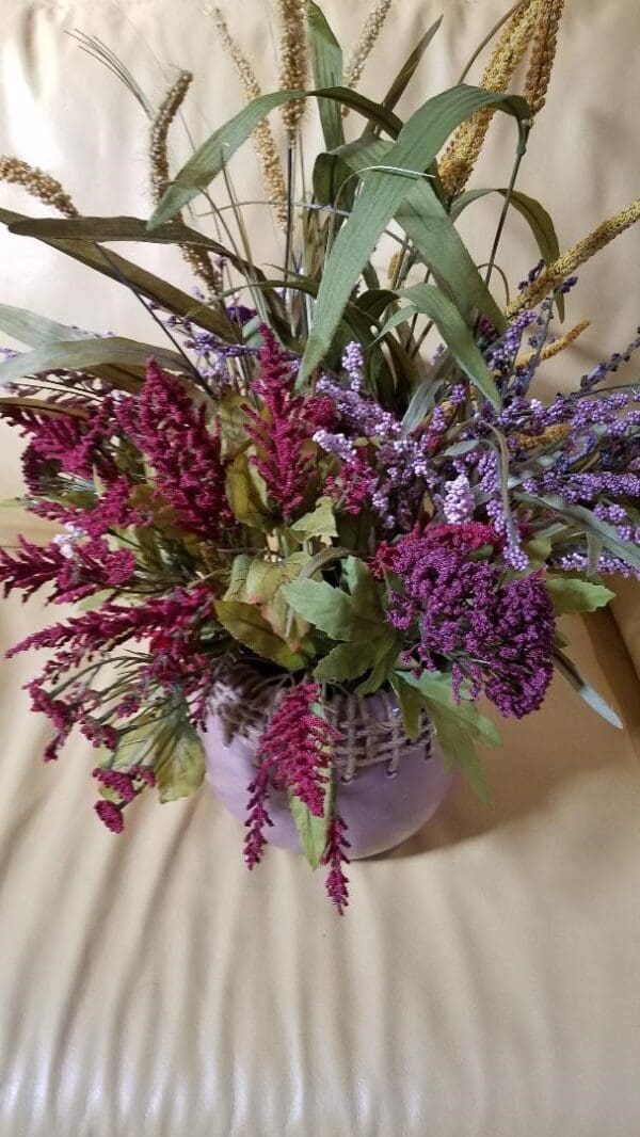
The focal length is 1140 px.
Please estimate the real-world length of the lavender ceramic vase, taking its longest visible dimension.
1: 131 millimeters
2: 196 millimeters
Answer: 2
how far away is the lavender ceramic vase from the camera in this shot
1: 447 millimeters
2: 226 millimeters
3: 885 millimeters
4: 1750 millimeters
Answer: 3
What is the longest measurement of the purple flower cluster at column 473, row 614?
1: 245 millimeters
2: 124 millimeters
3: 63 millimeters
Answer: 2
